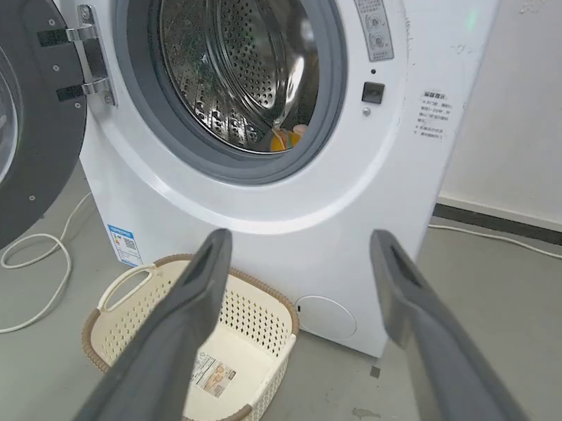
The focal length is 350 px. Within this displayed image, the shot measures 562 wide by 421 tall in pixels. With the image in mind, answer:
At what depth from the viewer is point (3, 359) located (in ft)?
2.08

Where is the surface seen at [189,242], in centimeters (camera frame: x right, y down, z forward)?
(-17.1, 6.0, 64.5)

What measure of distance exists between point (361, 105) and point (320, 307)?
351 mm

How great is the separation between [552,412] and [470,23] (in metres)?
0.64

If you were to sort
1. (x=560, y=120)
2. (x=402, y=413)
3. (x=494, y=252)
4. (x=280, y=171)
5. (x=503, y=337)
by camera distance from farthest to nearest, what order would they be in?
1. (x=494, y=252)
2. (x=560, y=120)
3. (x=503, y=337)
4. (x=402, y=413)
5. (x=280, y=171)

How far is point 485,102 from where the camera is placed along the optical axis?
79.6cm

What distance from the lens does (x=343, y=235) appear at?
1.588 feet

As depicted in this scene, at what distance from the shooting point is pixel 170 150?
0.57 m

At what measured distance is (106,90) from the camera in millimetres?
547

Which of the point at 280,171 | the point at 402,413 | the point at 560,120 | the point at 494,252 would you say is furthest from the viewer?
the point at 494,252

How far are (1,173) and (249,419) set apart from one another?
436mm

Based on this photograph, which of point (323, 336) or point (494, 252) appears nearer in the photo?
point (323, 336)

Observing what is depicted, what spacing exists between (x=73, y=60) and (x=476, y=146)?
34.16 inches

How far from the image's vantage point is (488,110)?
2.625 feet

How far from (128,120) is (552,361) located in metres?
0.89

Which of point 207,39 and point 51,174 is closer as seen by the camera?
point 51,174

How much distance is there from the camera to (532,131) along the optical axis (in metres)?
0.78

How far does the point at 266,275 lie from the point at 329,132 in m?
0.28

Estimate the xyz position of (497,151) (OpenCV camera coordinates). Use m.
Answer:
(0.541, -0.147, 0.836)

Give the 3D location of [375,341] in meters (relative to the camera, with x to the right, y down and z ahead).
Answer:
(0.163, 0.227, 0.581)

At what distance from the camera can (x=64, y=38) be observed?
0.47 metres

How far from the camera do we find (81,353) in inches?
25.33

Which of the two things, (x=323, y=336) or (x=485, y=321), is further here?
(x=485, y=321)
